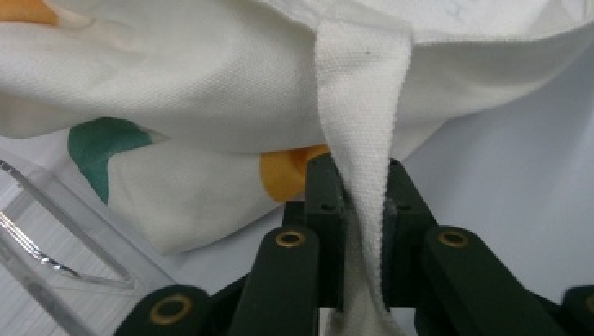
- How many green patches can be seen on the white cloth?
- There is one green patch on the cloth.
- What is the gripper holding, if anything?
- A white fabric strap
- How far are the bag located at (172,106) and point (576,74) from each other?
- ~6.5 inches
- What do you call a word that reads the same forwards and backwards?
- A palindrome
- Which one is more in the foreground, point (87,291) or point (346,67)?
- point (346,67)
- How far from the camera would you say the bag located at (172,106) is?
- ~3.2 inches
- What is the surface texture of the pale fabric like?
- A coarse, visible weave
